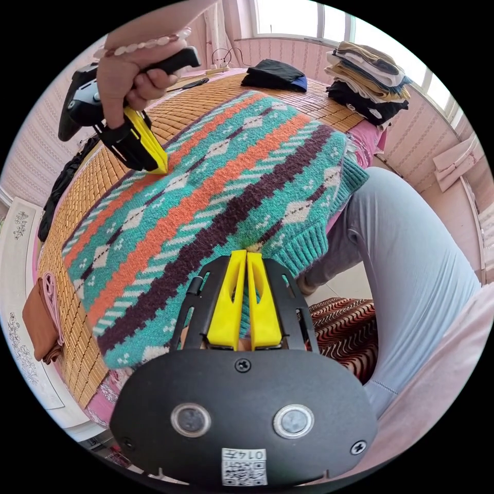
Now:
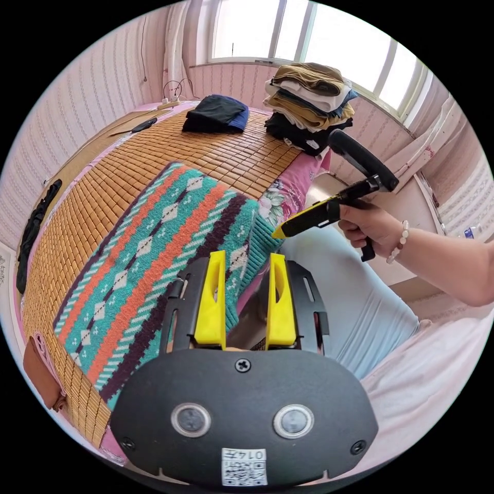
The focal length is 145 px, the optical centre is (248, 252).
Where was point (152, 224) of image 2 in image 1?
[229, 129]
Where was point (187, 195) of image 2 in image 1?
[273, 112]
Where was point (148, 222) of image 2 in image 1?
[225, 127]
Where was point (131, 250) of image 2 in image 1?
[199, 153]
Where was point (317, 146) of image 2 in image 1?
[380, 116]
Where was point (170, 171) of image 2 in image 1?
[250, 94]
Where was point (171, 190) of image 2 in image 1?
[254, 106]
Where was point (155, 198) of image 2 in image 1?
[235, 110]
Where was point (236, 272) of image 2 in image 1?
[331, 189]
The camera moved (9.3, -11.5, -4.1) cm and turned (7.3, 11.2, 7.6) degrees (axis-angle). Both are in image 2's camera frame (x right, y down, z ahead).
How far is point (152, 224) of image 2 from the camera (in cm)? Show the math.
In image 1: (229, 129)
Lens distortion: too large to triangulate
Depth by eye ≈ 24.0 cm
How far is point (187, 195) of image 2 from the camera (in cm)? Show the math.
In image 1: (273, 112)
Lens distortion: too large to triangulate
Depth by eye ≈ 25.9 cm
